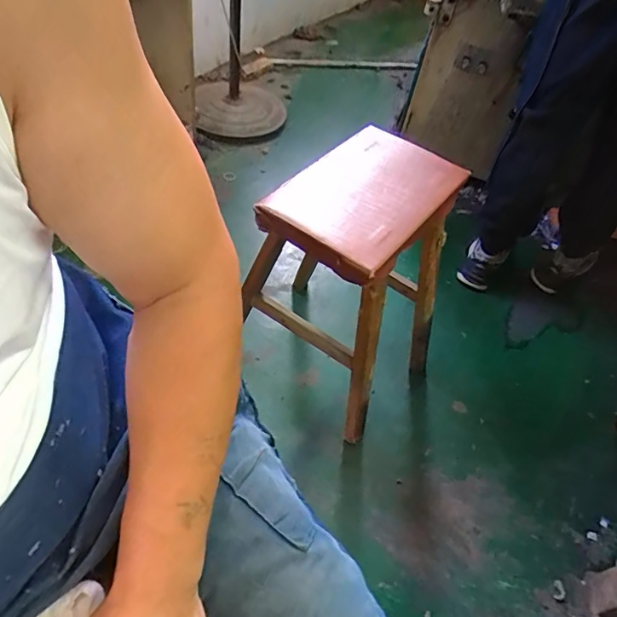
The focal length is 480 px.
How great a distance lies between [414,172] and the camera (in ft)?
2.796

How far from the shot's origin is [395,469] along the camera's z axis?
3.420 feet

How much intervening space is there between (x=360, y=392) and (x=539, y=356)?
2.036 ft

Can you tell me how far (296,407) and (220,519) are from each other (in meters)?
0.689

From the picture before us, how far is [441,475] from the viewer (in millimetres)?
1060

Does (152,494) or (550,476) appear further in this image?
(550,476)

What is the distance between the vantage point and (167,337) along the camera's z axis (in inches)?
13.33

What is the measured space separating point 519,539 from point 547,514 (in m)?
0.100

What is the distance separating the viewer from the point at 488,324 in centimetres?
132.8

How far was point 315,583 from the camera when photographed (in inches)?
16.12

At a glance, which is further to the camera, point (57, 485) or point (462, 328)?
point (462, 328)

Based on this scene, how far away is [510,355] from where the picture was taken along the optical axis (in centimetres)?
129.7

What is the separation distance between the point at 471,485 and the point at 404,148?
2.373 ft

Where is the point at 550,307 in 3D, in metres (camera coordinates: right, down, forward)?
(0.701, -0.004, 1.401)

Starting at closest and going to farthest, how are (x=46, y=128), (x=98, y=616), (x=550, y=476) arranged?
1. (x=46, y=128)
2. (x=98, y=616)
3. (x=550, y=476)

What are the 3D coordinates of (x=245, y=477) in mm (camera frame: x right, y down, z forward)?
(-57, 153, 438)

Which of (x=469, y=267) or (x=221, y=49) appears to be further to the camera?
(x=221, y=49)

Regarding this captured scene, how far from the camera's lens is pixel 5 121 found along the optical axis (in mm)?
195

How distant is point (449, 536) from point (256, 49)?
182.6 centimetres

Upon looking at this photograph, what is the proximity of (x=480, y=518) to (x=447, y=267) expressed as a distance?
0.706 metres

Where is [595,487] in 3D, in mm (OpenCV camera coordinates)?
(649, 406, 1096)

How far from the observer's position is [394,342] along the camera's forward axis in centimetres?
129.5

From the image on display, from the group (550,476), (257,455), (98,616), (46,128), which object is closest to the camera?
(46,128)
